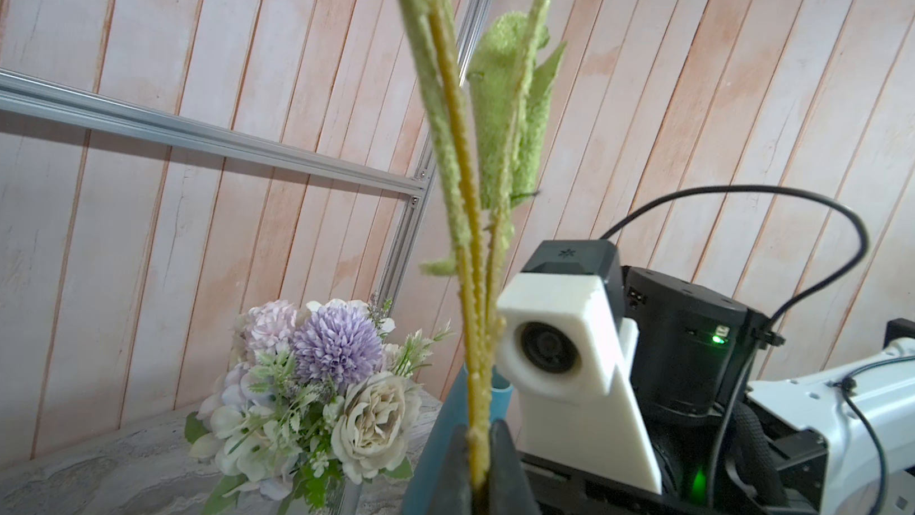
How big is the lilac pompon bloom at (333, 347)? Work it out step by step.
True size ≈ 5.5 cm
Opposite edges: (314, 310), (352, 383)
Size in pixels = sqrt((352 - 314)^2 + (383 - 310)^2) = 82 px
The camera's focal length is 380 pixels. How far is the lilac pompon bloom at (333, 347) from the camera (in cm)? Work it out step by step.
Distance = focal length * true size / size in pixels = 380 * 5.5 / 82 = 25.5 cm
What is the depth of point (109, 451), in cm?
45.3
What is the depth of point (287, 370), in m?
0.235
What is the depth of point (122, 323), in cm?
47.9
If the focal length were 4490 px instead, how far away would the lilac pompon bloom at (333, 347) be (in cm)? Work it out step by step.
Distance = focal length * true size / size in pixels = 4490 * 5.5 / 82 = 301.2 cm
